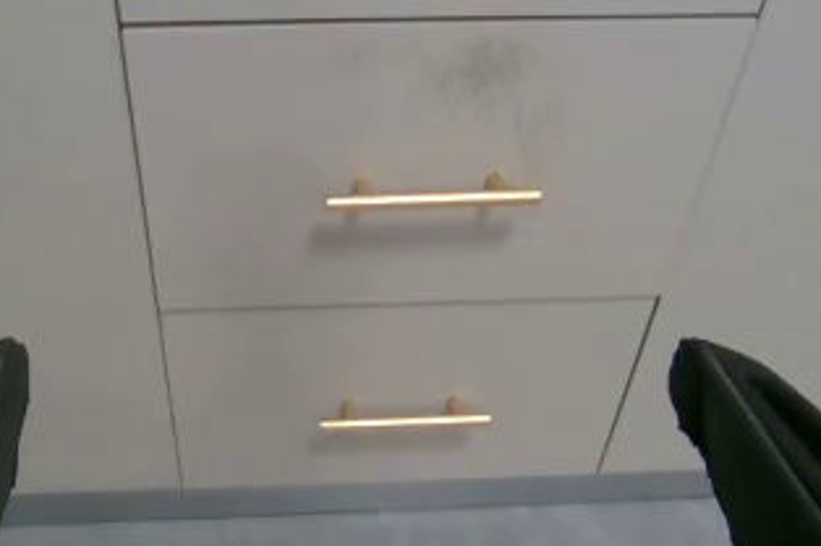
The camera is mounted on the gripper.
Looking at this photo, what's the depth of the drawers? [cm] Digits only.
63.5

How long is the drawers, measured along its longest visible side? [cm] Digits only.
42.4

